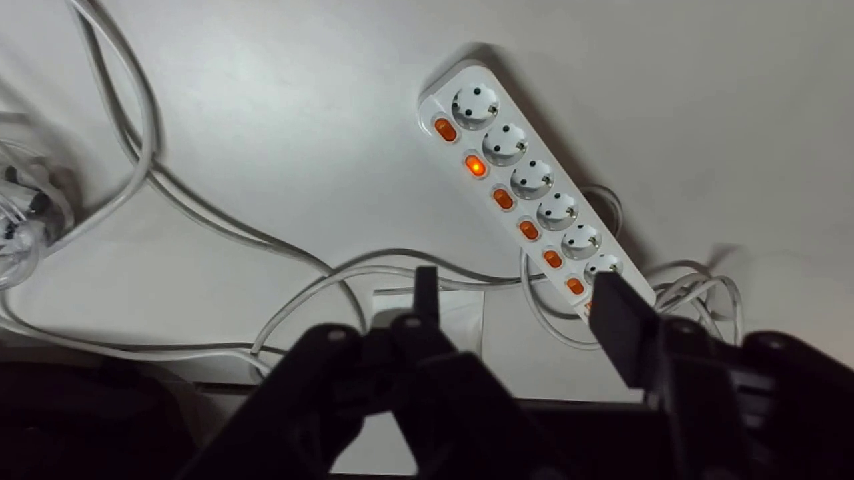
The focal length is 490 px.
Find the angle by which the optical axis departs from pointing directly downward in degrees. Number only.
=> 31
